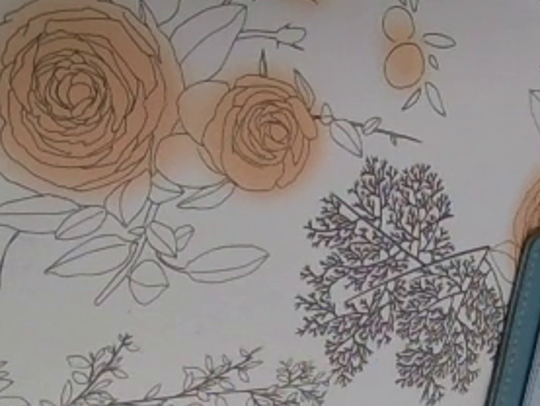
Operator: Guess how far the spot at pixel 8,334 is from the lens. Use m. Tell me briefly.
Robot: 0.154 m or so.
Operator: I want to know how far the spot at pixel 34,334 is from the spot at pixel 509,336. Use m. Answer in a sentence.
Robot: That's roughly 0.135 m.
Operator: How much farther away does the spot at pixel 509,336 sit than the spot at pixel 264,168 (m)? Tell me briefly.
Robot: About 0.042 m further away.
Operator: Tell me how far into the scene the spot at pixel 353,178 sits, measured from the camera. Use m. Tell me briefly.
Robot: Close to 0.188 m.
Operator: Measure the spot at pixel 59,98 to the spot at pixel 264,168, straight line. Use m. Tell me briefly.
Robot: Just about 0.048 m.
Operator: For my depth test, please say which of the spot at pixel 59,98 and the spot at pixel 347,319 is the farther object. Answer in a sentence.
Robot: The spot at pixel 347,319 is further.
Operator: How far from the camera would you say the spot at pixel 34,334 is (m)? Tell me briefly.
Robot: Estimated at 0.156 m.
